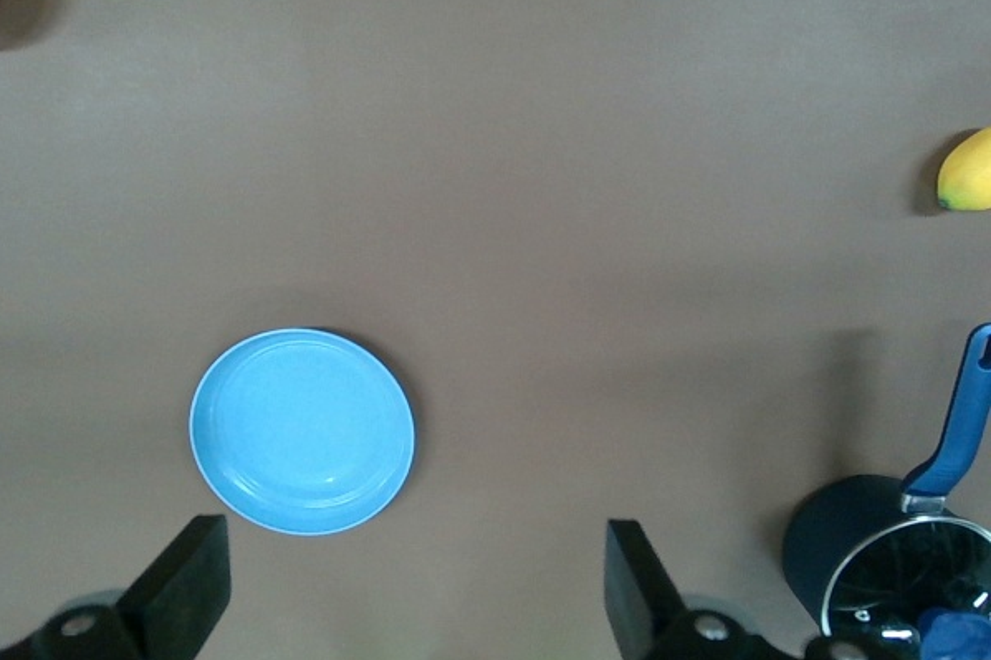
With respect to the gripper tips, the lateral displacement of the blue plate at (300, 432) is 13.6 centimeters to the left.
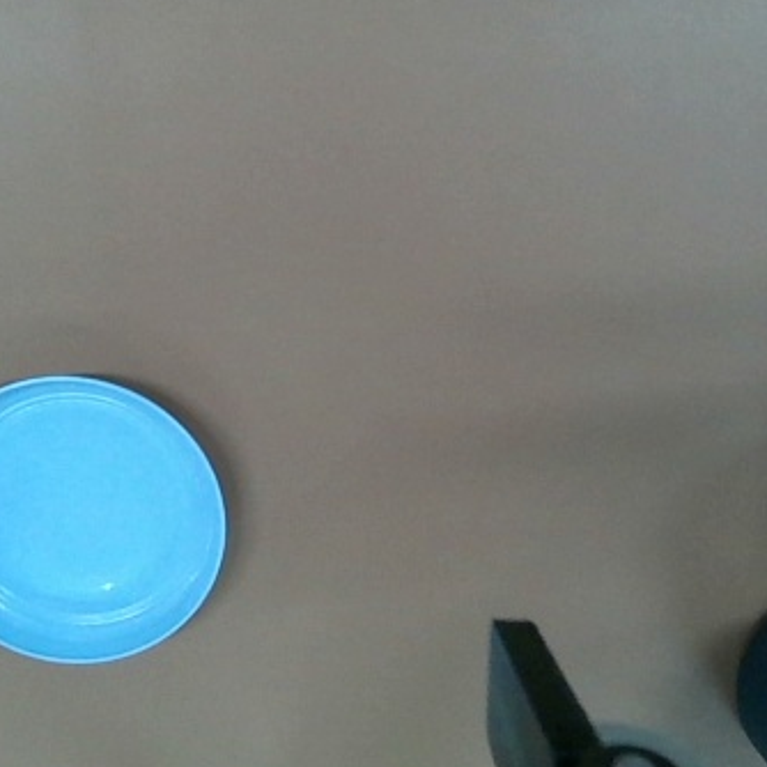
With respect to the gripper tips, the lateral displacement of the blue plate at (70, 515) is 13.4 centimeters to the left.
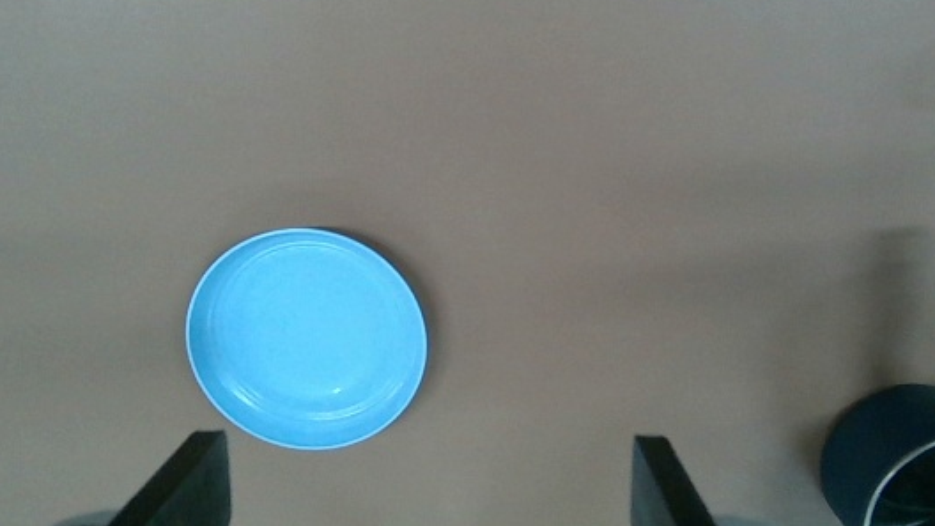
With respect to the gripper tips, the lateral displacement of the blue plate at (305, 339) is 13.6 centimeters to the left.
